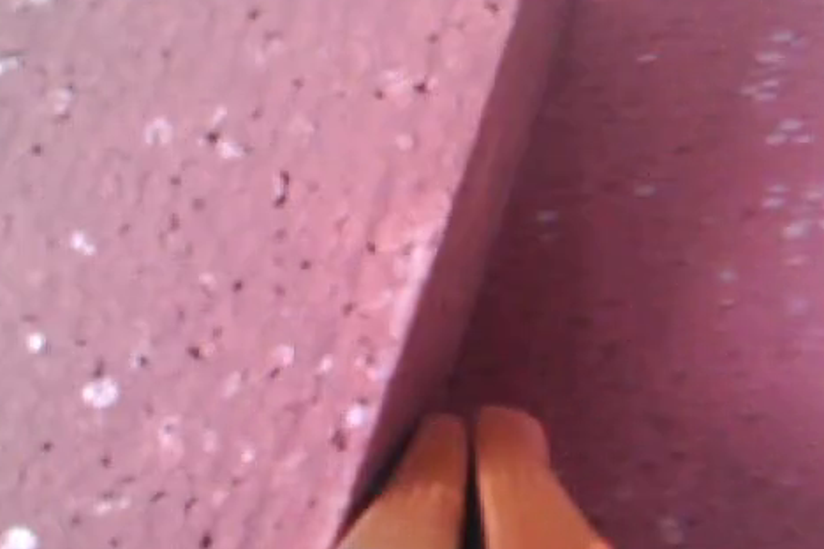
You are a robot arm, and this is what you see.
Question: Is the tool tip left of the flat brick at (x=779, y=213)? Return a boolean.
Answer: True

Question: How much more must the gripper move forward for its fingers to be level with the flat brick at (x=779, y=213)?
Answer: 3.2 cm.

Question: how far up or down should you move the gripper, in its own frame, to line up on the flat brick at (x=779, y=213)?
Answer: 2.7 cm up.

